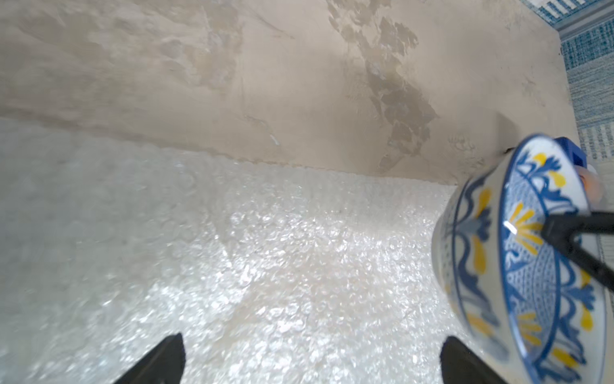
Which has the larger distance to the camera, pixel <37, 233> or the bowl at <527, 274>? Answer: the bowl at <527, 274>
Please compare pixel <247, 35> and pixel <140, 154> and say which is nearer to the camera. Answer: pixel <140, 154>
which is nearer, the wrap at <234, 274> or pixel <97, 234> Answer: pixel <97, 234>
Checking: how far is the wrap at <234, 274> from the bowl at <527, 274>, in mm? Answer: 194 mm
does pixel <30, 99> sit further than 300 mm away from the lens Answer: nope
